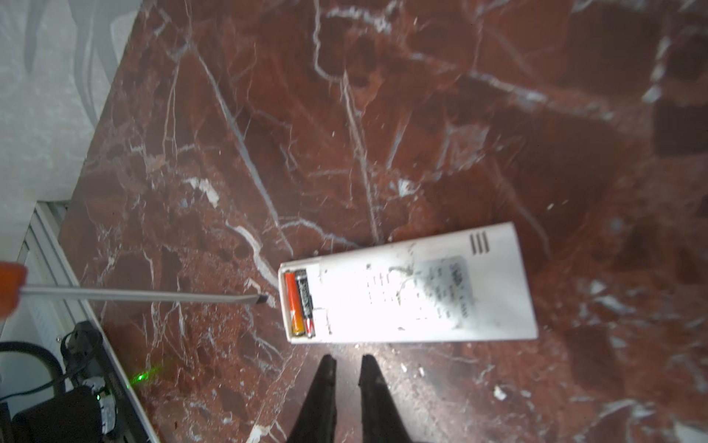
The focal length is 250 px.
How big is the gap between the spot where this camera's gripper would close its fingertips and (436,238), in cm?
8.2

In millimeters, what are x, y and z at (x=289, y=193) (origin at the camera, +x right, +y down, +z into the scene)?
(-45, -22, 201)

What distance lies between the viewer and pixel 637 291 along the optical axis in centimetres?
11.9

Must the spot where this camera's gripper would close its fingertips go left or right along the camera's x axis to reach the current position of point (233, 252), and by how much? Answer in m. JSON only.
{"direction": "left", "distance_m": 0.099}

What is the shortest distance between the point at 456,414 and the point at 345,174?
6.27 inches

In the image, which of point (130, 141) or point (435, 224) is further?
point (130, 141)

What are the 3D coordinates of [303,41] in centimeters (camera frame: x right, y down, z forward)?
(-3.3, -13.5, 19.8)

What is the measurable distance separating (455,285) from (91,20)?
0.516 m

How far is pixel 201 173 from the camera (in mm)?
242

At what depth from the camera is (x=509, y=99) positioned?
0.141 meters

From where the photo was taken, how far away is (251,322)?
21.5cm

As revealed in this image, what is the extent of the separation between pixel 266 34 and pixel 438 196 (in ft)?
0.634

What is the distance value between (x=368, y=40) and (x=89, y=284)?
431mm

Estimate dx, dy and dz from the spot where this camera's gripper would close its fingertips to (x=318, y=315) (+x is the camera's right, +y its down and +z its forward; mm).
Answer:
(-17, 9, 76)

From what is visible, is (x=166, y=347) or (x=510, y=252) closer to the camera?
(x=510, y=252)

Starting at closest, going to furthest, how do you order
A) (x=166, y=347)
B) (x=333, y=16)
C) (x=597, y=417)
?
1. (x=597, y=417)
2. (x=333, y=16)
3. (x=166, y=347)

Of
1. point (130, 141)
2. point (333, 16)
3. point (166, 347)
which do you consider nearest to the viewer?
point (333, 16)

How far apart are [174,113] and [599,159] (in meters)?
0.344

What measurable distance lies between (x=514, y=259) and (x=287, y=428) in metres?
0.202

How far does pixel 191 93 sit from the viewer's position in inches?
9.87

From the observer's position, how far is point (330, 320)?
16.5 cm

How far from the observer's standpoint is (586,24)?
0.419 feet

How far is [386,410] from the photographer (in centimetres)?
6.6

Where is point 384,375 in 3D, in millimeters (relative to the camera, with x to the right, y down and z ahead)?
(27, 96, 167)

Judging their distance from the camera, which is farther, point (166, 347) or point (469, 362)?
point (166, 347)

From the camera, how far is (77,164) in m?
0.400

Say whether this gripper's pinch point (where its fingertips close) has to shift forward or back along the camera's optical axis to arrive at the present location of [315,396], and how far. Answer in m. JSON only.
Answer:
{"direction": "back", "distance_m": 0.022}
